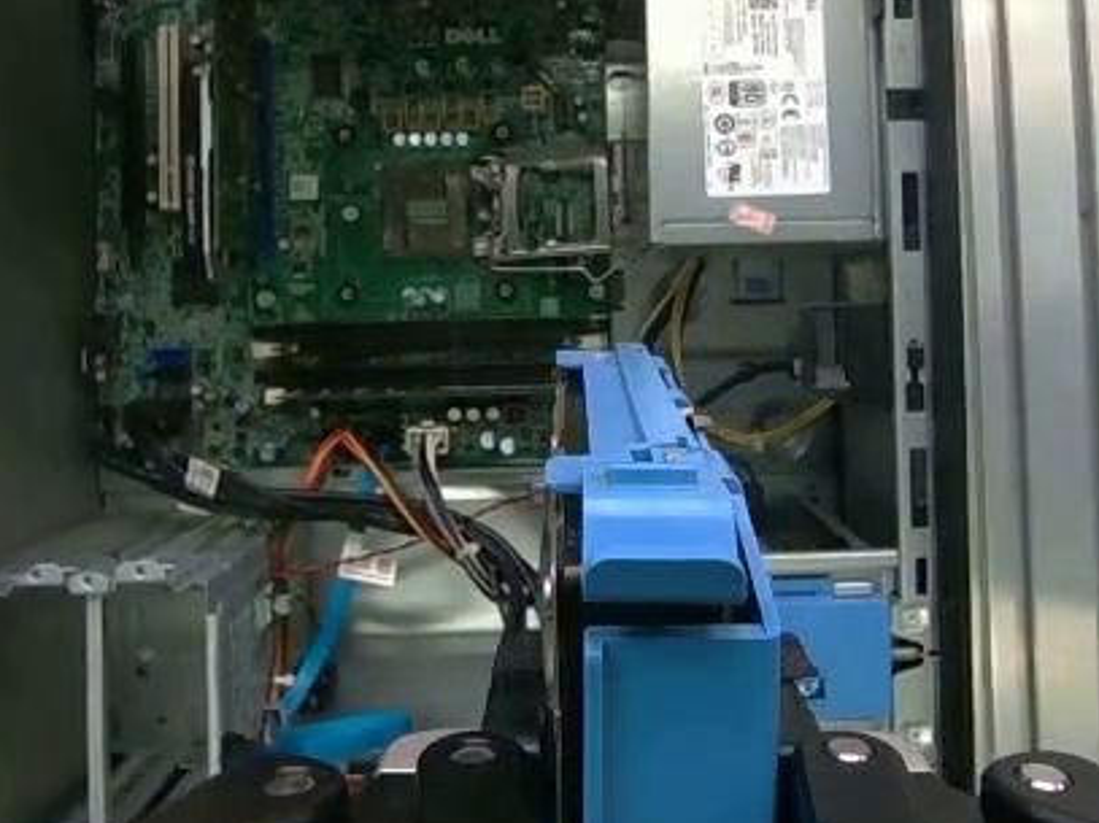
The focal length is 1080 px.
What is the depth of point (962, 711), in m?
0.349
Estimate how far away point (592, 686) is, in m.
0.112
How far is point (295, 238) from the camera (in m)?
0.504
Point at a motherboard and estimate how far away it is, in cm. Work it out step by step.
Position in the image: (357, 209)
Edge pixels: (99, 209), (615, 213)
Size in the image = √((615 − 99)² + (213 − 209)²) = 516 px
Physical size ≈ 24.3 cm
Distance from the camera = focal length × physical size ÷ size in the image = 1080 × 24.3 ÷ 516 = 50.9 cm
